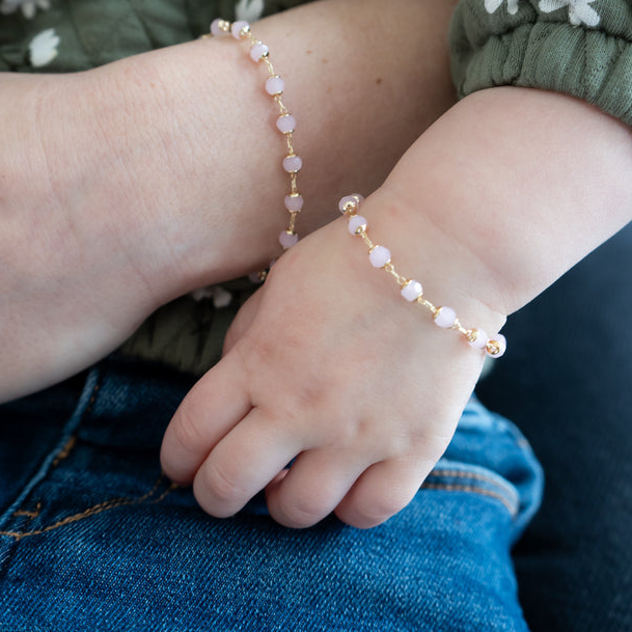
[request] Need depth of the pink beaded bracelet seen at 281,121 from the camera.
[reply] 248 millimetres
[request] How much farther from the viewer is the surface at 592,346 than the surface at 197,72?
[reply] 81 millimetres
[request] Estimate how far from the lens the surface at 408,180 is.
[reply] 226 millimetres
